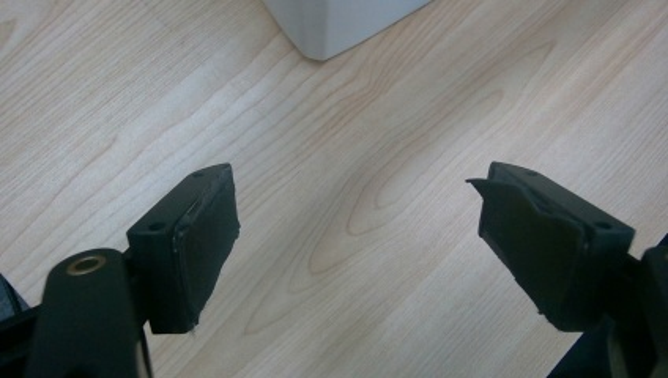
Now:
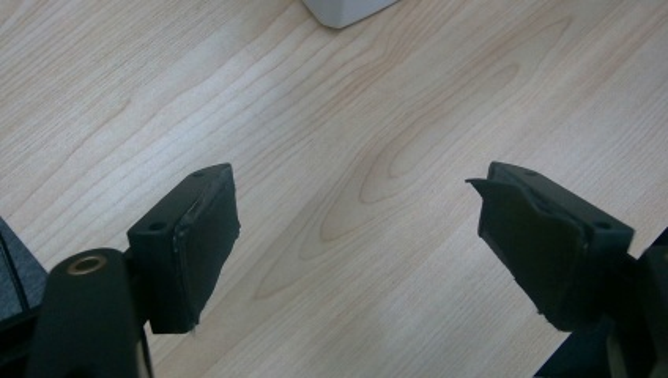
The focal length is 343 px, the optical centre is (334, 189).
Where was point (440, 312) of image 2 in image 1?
[430, 342]
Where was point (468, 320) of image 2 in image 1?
[458, 349]
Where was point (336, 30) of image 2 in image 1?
[320, 62]
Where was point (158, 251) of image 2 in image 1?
on the gripper
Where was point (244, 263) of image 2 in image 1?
[234, 299]
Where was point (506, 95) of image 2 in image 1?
[491, 121]
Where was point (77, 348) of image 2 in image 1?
on the gripper
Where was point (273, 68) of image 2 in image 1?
[258, 101]
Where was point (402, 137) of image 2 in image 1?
[388, 167]
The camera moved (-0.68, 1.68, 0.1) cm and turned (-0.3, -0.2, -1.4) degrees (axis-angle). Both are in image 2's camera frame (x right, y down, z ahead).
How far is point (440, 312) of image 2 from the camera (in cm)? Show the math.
Same point in image 1: (430, 342)
Lens distortion: small
With the camera's turn undone = (430, 342) rotated by (0.3, 0.2, 1.4) degrees = (427, 342)
Parallax in y = 342 - 312 = 30 px
Pixels from centre = 342 - 189 = 153 px
Depth = (focal length × move down - pixels from centre × move ahead) / parallax = (343 × 1.68 - 153 × 0.1) / 30 = (576.24 - 15.3) / 30 = 560.94 / 30 = 18.7 cm
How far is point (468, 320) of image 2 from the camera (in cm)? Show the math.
Same point in image 1: (458, 349)
Lens distortion: small
With the camera's turn undone = (458, 349) rotated by (0.3, 0.2, 1.4) degrees = (455, 350)
Parallax in y = 350 - 320 = 30 px
Pixels from centre = 350 - 189 = 161 px
Depth = (focal length × move down - pixels from centre × move ahead) / parallax = (343 × 1.68 - 161 × 0.1) / 30 = (576.24 - 16.1) / 30 = 560.14 / 30 = 18.7 cm
